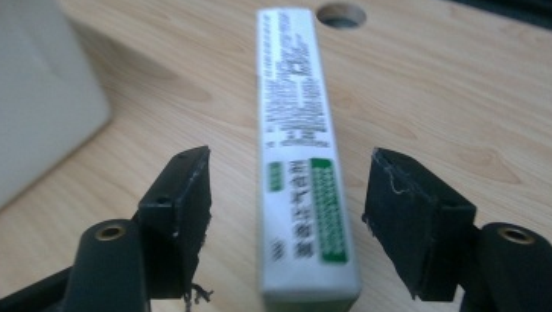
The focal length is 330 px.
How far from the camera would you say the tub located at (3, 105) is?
6.7 inches.
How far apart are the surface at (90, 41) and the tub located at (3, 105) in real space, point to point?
6.3 inches.
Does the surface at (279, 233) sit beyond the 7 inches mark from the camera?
No.
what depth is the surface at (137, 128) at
9.6 inches.
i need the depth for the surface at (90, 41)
12.0 inches.
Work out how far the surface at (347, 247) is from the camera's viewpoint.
3.9 inches.
